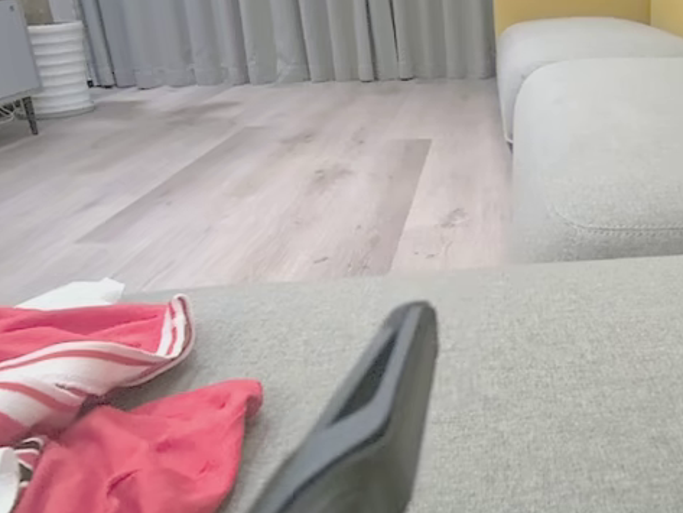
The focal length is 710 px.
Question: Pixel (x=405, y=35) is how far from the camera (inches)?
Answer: Looks like 144.0 in.

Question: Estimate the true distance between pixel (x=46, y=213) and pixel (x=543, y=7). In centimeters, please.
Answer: 185.7 cm

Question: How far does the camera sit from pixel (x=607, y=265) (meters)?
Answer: Around 0.453 m.

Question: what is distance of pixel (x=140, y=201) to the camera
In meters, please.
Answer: The depth is 2.076 m.

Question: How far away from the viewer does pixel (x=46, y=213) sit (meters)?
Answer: Depth: 2.060 m.

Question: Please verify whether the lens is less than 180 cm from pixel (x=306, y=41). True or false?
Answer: false

